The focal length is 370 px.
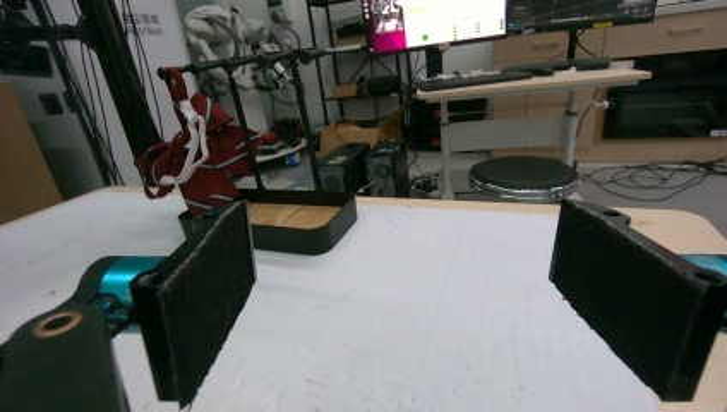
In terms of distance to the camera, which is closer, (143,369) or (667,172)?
(143,369)

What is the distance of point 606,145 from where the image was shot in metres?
2.253

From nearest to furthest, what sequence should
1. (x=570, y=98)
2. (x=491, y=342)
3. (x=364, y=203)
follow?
(x=491, y=342) < (x=364, y=203) < (x=570, y=98)

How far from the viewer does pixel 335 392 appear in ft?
0.724

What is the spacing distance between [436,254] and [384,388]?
15.4cm

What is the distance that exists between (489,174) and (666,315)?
114.2 cm

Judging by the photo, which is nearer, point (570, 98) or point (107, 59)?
point (107, 59)

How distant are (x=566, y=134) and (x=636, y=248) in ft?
6.197

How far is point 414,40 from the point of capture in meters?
1.642

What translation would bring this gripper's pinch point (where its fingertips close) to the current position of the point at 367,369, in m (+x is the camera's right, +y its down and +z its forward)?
(-0.006, 0.096, 0.121)

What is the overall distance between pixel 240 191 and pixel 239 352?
0.922 ft

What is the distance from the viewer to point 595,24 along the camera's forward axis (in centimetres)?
149.3

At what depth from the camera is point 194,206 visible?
17.85 inches

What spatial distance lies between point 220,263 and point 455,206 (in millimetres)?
386

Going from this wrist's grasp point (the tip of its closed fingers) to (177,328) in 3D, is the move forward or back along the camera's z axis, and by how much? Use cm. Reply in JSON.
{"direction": "back", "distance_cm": 4.5}

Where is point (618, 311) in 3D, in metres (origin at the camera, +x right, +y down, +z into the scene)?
(0.054, 0.022, 0.078)

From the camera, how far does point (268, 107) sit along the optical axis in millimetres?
3449

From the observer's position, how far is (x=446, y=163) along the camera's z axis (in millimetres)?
1891

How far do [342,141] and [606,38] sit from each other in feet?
5.643

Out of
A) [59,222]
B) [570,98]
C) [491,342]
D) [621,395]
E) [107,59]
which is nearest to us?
[621,395]

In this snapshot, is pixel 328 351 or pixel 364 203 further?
pixel 364 203

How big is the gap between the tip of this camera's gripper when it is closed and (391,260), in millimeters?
242

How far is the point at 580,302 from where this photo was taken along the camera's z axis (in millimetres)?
91

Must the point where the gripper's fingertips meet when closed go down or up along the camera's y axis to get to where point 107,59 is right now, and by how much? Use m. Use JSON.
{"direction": "up", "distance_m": 0.492}

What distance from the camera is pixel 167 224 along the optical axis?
496 mm

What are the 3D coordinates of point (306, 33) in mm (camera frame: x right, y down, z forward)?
(-488, -1473, 3182)

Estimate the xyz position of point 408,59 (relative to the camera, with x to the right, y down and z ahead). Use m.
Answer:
(0.372, -1.185, 3.017)
